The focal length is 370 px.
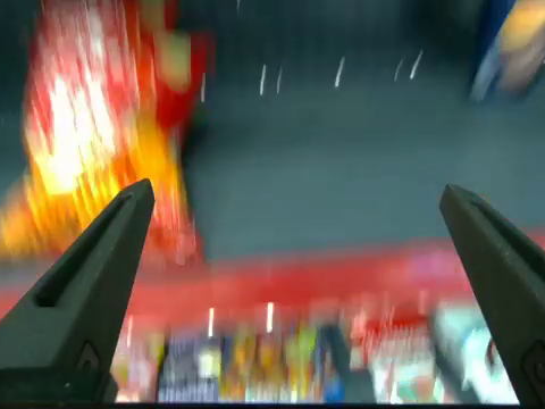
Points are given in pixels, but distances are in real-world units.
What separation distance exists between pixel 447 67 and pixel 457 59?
0.013 m

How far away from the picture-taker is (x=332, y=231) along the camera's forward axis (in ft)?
0.864

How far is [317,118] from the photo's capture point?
1.335ft

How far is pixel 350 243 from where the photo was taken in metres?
0.251

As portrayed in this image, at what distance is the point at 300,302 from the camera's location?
0.800 feet

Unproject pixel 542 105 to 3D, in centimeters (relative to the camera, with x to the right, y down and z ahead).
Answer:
(28.0, -10.3, 38.7)

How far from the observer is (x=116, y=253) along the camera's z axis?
0.095 metres

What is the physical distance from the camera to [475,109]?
0.392 m

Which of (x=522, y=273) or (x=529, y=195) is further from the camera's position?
(x=529, y=195)

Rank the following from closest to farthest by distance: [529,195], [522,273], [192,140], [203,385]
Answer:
[522,273], [529,195], [192,140], [203,385]

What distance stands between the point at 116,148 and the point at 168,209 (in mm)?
51

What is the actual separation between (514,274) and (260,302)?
176 millimetres

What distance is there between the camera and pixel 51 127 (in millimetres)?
246

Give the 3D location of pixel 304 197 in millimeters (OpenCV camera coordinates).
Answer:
(26, -6, 299)

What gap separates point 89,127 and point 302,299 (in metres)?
0.178

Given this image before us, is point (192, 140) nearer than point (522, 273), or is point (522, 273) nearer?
point (522, 273)

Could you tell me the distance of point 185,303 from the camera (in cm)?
24.3

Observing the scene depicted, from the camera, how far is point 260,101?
0.455m

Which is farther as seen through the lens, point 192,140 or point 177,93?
point 192,140

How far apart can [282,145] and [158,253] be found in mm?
175

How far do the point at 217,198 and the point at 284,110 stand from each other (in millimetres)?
169

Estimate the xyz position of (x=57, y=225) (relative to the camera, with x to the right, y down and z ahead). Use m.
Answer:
(-0.136, 0.013, 0.235)

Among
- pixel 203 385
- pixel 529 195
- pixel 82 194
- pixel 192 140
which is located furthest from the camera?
pixel 203 385
